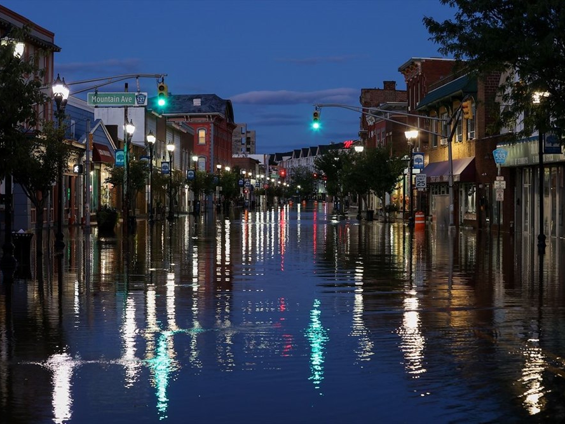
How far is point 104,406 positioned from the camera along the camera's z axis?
27.8 feet

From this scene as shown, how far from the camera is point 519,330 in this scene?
13178 millimetres

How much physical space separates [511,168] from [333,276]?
29765 millimetres

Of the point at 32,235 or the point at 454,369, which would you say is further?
the point at 32,235

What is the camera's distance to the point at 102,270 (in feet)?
76.3

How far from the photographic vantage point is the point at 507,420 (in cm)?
793

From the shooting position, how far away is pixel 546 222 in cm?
4390

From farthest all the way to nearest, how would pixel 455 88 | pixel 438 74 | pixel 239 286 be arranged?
pixel 438 74
pixel 455 88
pixel 239 286

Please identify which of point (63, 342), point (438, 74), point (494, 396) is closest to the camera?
point (494, 396)

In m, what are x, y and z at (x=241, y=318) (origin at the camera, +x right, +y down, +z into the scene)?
(-0.61, 1.60, 14.44)

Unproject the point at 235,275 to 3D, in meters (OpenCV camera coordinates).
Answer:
(-1.08, 1.46, 22.12)

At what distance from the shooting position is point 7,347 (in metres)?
11.6

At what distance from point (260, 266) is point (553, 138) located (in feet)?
44.1

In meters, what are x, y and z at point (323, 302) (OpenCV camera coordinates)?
(0.70, 1.56, 16.64)

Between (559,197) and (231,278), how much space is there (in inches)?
963

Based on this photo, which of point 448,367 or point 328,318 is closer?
point 448,367

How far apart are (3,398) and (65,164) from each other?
92.4 ft

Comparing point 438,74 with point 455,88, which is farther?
point 438,74

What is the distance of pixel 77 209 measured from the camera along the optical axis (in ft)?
198

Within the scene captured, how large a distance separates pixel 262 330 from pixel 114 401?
4681mm

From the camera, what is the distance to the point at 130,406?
847cm

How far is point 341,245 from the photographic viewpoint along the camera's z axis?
1389 inches

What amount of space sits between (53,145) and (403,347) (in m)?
26.4
